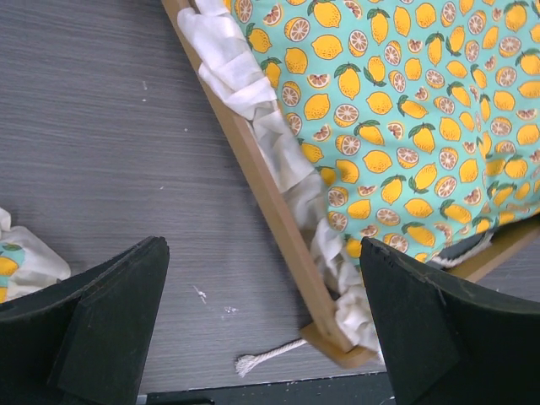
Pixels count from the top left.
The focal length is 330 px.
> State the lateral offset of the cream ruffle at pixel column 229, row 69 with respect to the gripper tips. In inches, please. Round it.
left 1 in
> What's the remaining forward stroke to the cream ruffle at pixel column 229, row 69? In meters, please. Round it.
around 0.16 m
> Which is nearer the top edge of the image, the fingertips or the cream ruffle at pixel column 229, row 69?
the cream ruffle at pixel column 229, row 69
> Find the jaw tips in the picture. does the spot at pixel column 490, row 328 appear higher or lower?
lower
